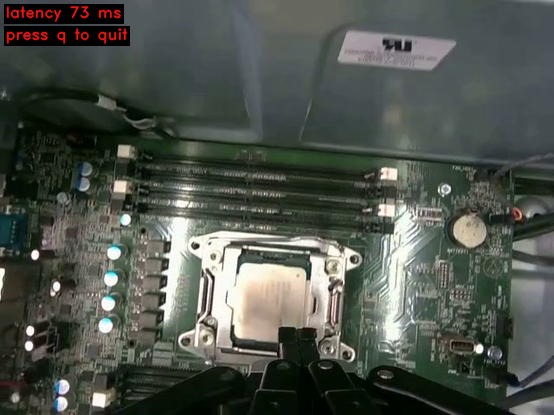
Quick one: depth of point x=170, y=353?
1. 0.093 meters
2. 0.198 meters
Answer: 2
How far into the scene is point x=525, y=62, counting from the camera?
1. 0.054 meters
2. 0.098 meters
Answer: 2
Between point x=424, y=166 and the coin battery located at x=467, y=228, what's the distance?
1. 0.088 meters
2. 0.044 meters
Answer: 2
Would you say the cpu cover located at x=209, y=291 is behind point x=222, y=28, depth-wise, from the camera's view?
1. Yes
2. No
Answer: 1
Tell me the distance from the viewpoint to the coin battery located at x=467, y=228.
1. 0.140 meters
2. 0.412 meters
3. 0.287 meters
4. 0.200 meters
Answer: 4
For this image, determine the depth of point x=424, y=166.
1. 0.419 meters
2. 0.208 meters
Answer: 2
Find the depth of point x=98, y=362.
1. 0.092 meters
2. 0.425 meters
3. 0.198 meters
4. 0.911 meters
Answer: 3
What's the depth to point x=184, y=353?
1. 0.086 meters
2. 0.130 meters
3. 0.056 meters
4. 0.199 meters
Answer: 4
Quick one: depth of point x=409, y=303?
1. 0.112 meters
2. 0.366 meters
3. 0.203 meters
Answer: 3
